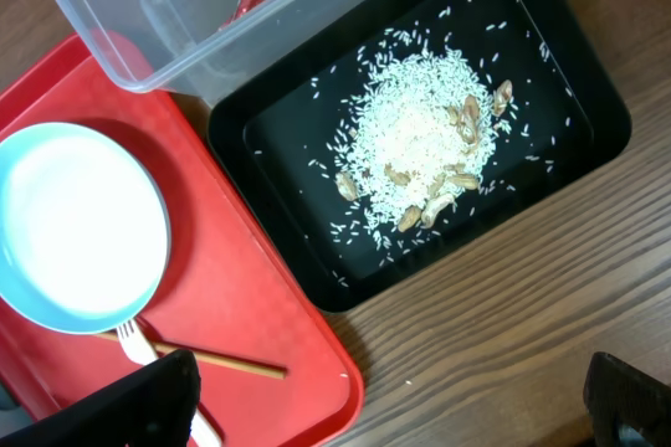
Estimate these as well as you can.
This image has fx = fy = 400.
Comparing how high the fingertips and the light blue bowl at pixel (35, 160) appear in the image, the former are lower.
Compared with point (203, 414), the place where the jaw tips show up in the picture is higher.
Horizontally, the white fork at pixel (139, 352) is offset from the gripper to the left.
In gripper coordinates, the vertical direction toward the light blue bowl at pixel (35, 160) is down.
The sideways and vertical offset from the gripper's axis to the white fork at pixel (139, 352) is 232 mm left and 189 mm down.
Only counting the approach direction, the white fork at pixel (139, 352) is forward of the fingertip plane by 211 mm.
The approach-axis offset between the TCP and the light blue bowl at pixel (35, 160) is 272 mm.
